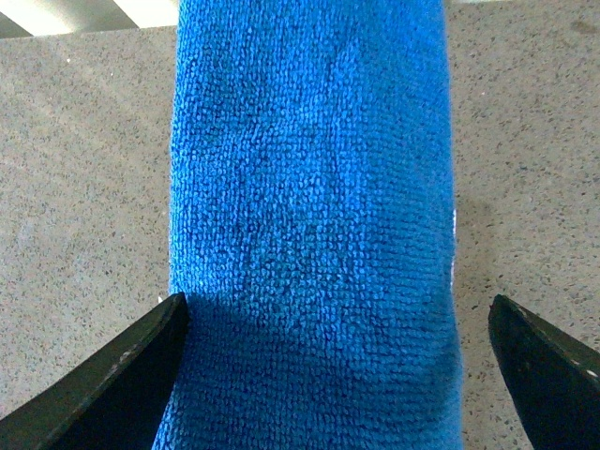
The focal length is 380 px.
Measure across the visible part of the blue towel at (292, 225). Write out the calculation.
Real size ≈ 8.1 cm
Opposite edges: (170, 225), (455, 225)
Apparent size = 455 − 170 = 285 px
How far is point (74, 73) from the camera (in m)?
0.37
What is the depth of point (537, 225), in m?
0.22
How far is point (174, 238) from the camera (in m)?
0.10
